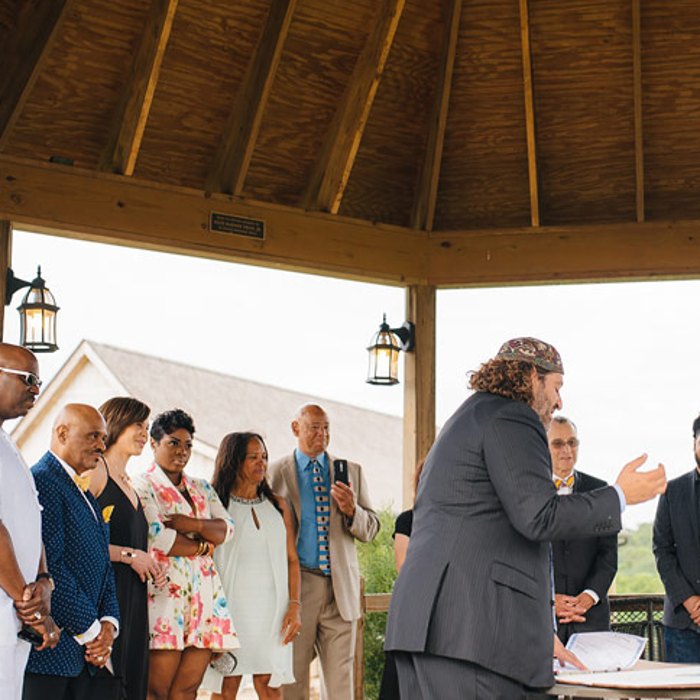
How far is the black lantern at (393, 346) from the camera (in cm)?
607.4
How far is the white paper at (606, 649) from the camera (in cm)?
335.0
